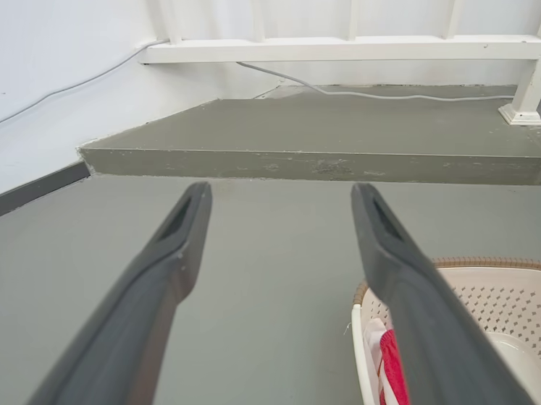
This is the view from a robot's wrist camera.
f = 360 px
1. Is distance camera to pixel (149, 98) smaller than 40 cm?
no
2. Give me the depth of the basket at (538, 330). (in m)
0.467 m
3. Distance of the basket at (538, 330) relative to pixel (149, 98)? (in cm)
86.1 cm
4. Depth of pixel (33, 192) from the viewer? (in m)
0.808 m
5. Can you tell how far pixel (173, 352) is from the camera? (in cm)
54.1 cm
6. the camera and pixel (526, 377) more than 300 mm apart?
yes
